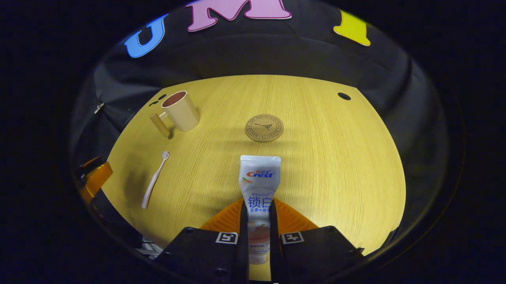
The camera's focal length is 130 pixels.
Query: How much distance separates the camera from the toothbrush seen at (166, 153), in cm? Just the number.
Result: 28.6
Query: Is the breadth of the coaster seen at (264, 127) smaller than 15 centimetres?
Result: yes
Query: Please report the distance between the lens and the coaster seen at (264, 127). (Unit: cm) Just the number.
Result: 31.8
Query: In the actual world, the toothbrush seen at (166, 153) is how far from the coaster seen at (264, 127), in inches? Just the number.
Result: 10.9
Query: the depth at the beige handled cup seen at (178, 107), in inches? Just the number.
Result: 10.4
